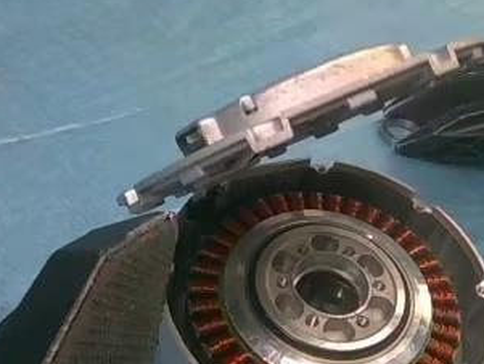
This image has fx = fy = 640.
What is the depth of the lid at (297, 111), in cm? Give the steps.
Real size ~ 1.3 cm
Edge pixels: (283, 80), (308, 136)
Apparent size = sqrt((308 - 283)**2 + (136 - 80)**2) = 61 px
Distance = focal length * real size / apparent size = 640 * 1.3 / 61 = 13.6 cm
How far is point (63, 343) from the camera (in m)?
0.065
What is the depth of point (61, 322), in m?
0.067
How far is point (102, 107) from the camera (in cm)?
26.0
